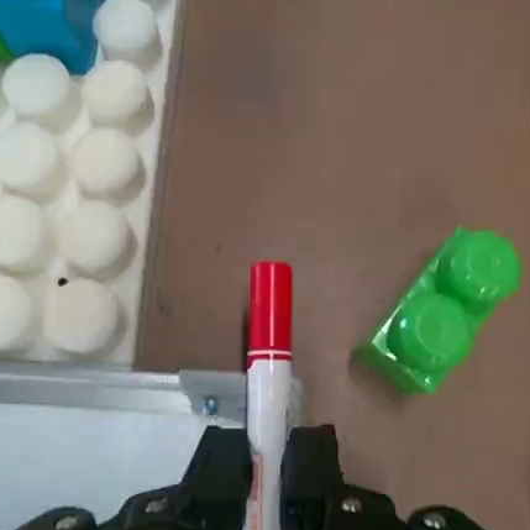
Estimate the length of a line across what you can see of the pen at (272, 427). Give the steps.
Real size ≈ 1.2 cm
Edges: (246, 427), (288, 427)
Size in pixels = 288 - 246 = 42 px
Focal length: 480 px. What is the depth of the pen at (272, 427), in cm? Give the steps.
Distance from the camera = focal length · real size / size in pixels = 480 · 1.2 / 42 = 13.7 cm
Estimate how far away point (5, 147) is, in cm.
18.5
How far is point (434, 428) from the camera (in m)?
0.21
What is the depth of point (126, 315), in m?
0.19
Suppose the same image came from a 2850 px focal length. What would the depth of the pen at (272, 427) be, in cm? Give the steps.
Distance from the camera = focal length · real size / size in pixels = 2850 · 1.2 / 42 = 81.4 cm
